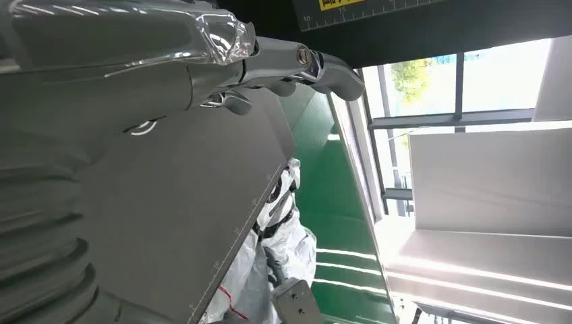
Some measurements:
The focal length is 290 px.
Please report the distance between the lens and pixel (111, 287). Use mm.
230
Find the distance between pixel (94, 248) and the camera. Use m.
0.220
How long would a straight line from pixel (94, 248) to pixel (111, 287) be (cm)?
3.6
